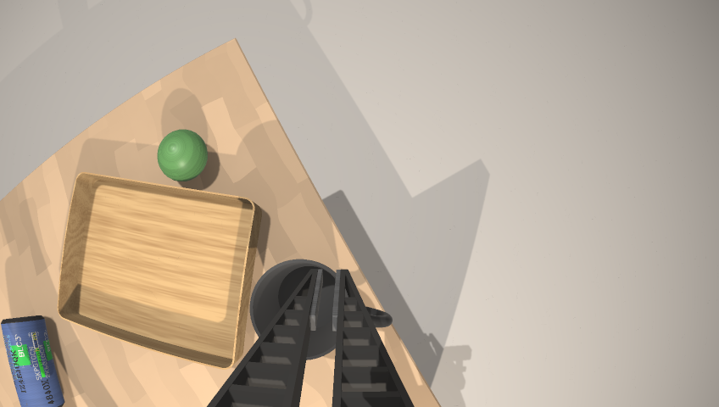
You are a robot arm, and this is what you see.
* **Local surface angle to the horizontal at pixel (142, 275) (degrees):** 0
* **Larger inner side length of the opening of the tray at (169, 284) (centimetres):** 23.0
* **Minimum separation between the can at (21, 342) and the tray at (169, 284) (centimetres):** 4.8
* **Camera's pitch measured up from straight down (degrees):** 10
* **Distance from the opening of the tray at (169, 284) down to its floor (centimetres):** 3.6
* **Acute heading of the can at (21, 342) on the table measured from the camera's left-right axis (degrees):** 78
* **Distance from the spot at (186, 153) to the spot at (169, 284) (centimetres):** 14.8
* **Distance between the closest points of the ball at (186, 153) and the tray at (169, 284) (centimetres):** 0.7
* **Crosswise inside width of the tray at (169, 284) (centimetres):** 17.2
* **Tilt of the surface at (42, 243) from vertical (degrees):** 90
